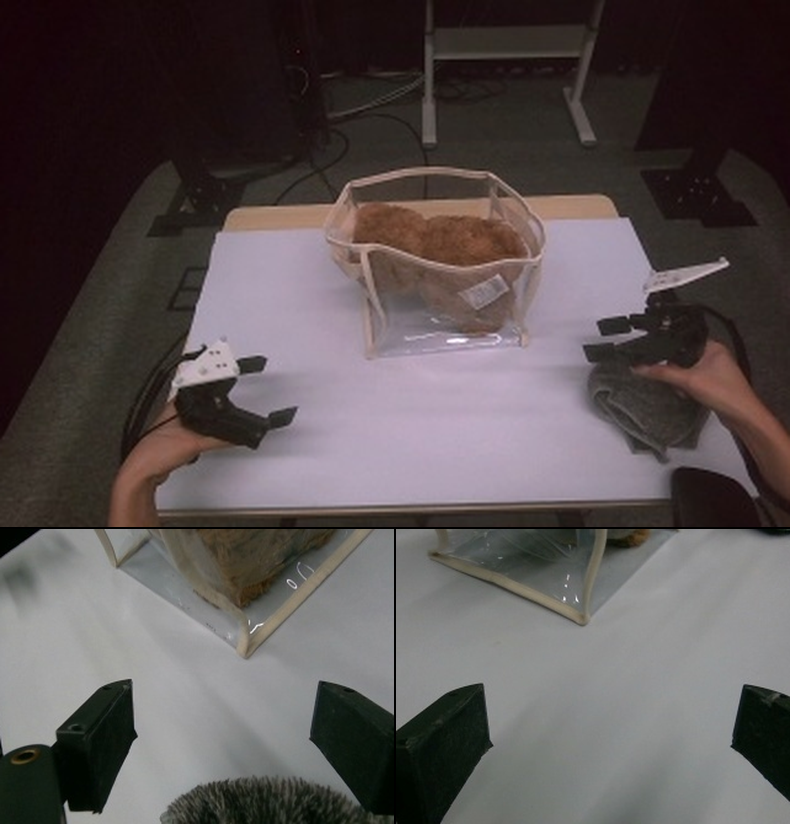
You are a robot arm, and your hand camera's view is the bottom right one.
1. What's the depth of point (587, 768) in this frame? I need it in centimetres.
It's 16.7cm away.
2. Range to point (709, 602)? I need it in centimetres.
It's roughly 28.3cm from the lens.
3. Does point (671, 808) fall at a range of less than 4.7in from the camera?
no
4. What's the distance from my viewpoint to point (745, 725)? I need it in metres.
Roughly 0.084m.
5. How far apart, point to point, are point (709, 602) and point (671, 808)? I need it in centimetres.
21.5cm or so.
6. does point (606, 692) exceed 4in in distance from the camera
yes
